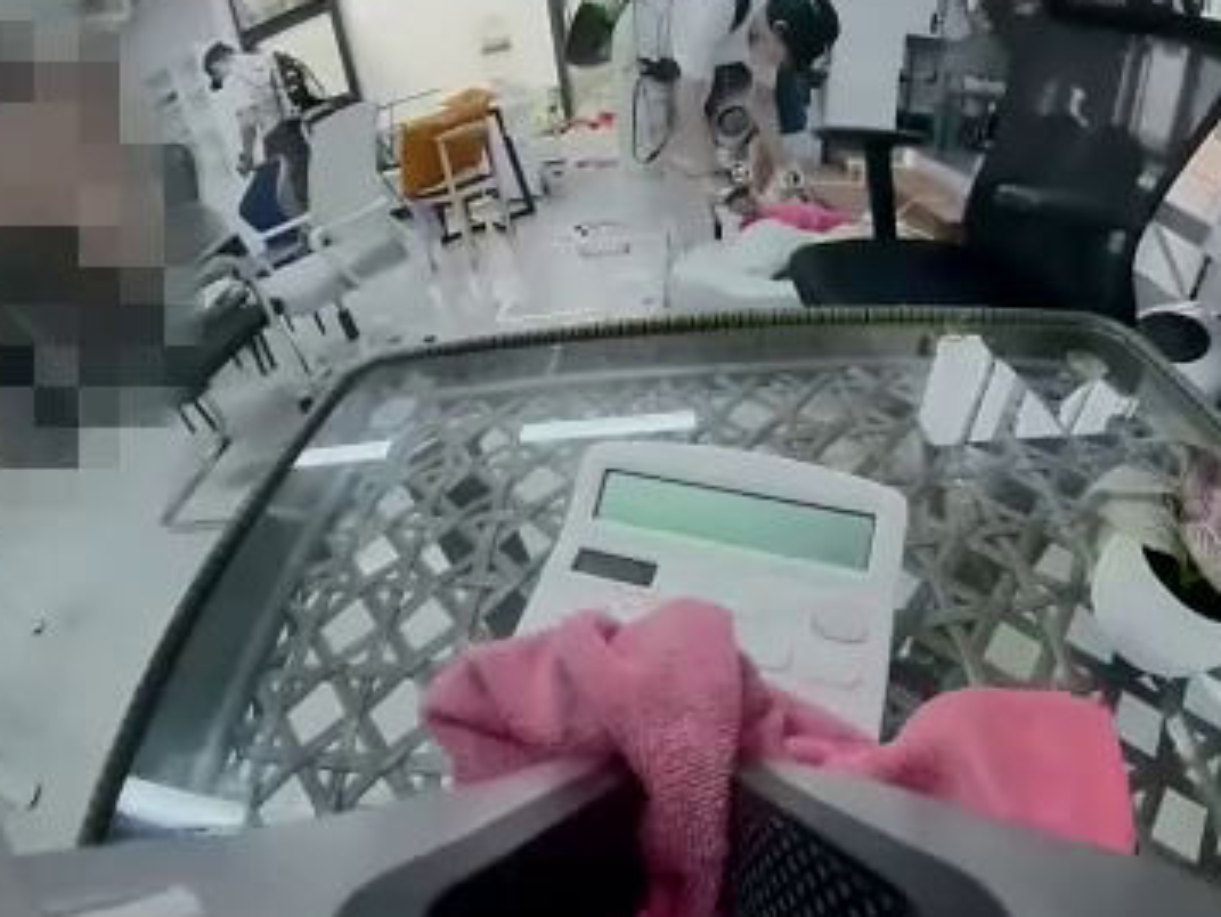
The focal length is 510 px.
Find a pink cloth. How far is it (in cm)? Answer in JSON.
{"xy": [654, 699], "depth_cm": 9.8}
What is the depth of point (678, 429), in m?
0.289
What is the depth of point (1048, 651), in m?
0.178
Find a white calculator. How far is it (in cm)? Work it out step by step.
Pixel: (719, 552)
Edge pixels: (565, 517), (893, 614)
Size in pixels = sqrt((893 - 565)^2 + (614 - 517)^2) = 342 px
Physical size ≈ 11.7 cm
Depth = focal length * physical size / size in pixels = 510 * 11.7 / 342 = 17.4 cm
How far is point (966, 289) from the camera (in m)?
0.854
